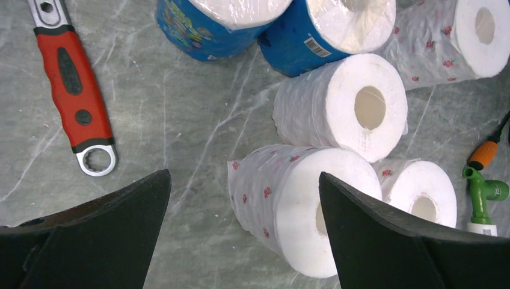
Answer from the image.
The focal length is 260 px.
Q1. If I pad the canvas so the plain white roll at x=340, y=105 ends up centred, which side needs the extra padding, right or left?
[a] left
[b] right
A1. b

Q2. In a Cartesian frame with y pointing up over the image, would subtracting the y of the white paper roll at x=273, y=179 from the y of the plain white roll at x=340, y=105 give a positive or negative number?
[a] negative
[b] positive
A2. b

